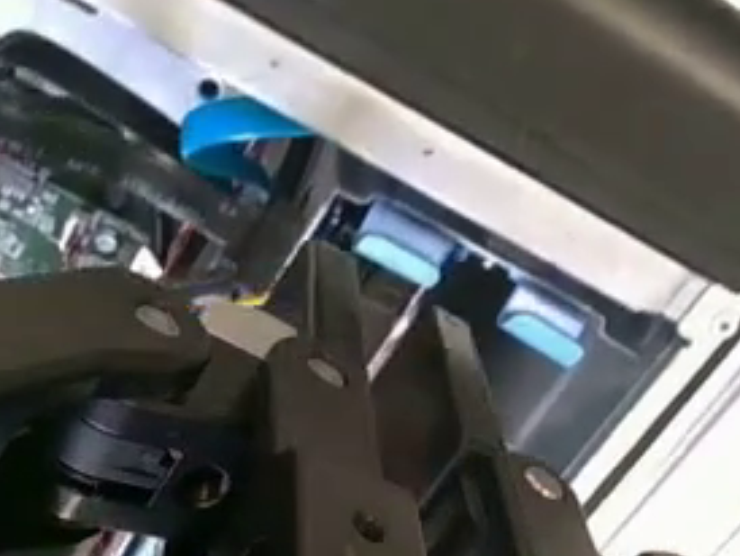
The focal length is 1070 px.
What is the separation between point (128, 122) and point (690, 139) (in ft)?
0.368

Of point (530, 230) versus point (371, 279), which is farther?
point (371, 279)

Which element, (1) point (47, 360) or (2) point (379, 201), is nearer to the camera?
(1) point (47, 360)

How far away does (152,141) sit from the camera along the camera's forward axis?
226 millimetres

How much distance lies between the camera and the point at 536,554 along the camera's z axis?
4.10 inches

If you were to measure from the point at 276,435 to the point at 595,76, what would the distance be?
0.304 feet

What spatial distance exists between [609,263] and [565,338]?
0.019 metres

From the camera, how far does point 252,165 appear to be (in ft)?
0.646

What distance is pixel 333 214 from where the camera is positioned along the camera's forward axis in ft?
0.647

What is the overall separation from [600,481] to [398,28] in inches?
3.77

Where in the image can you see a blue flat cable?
(239, 133)

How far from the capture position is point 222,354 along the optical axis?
121mm

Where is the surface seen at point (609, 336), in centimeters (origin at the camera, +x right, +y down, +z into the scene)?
(4.6, 1.1, 20.5)

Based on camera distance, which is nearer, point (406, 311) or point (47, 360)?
point (47, 360)

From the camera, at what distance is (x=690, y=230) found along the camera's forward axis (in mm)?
181

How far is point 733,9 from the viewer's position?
17.6 centimetres

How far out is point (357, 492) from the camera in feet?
0.312

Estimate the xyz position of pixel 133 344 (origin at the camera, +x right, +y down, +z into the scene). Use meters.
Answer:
(-0.024, 0.007, 0.107)
